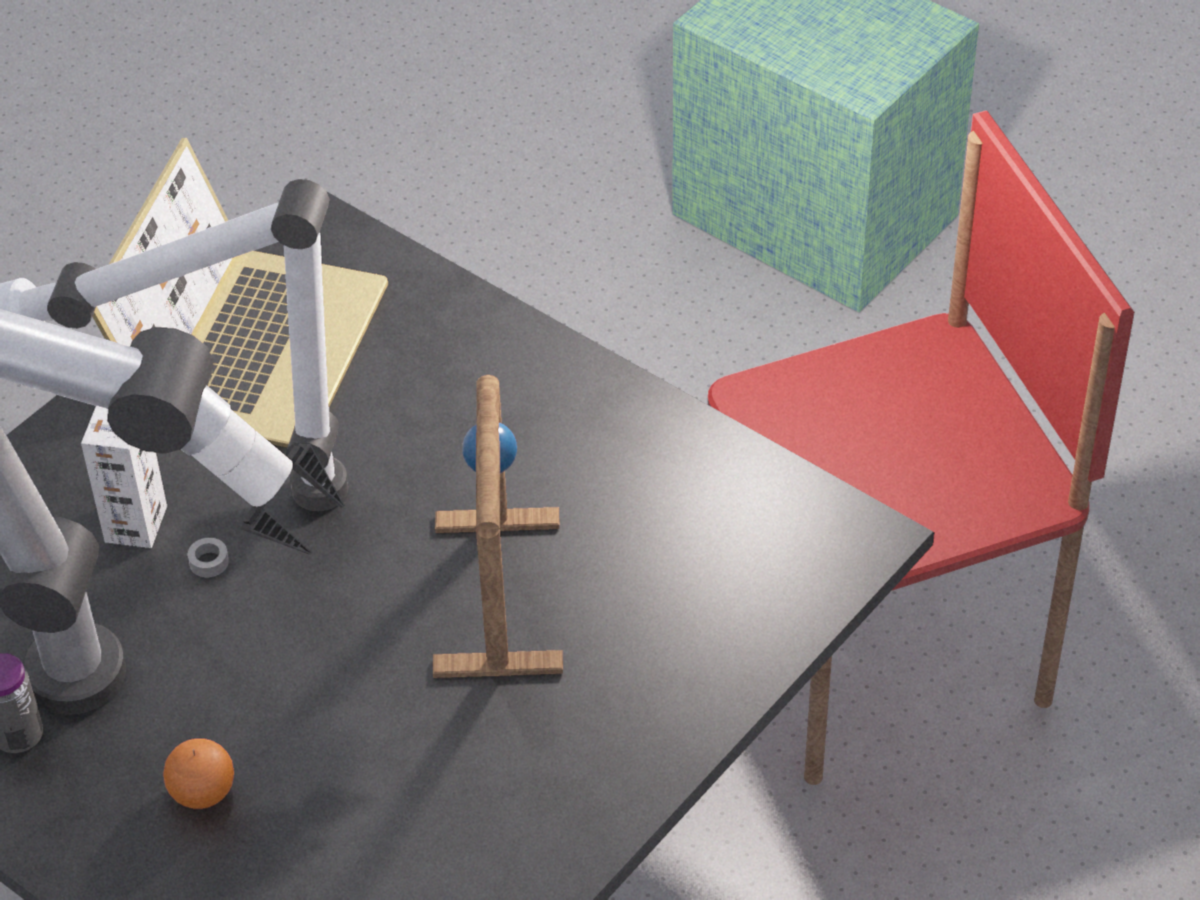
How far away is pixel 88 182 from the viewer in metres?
4.88

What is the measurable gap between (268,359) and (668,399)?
0.55 m

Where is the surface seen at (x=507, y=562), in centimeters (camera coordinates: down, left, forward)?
(14.4, 11.8, 343.8)

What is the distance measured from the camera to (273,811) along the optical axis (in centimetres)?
318.9

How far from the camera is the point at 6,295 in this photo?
3327 mm

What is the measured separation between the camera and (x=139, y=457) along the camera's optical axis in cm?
336.7

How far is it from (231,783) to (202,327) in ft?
2.58

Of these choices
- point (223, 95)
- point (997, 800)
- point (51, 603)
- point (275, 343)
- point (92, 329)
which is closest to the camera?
point (51, 603)

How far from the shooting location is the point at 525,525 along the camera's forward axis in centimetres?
346.5

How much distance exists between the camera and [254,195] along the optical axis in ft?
15.91

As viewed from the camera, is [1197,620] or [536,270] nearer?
[1197,620]

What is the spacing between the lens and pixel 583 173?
4.87 metres

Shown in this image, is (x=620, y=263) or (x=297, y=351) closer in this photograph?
(x=297, y=351)

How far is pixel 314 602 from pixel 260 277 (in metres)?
0.59

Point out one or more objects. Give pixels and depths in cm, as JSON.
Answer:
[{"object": "box", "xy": [123, 485], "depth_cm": 337.7}]

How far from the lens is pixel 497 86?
16.533 ft

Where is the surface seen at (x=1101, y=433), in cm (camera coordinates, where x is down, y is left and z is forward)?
(-2.2, -67.0, 359.5)

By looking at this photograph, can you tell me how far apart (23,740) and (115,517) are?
1.105 feet
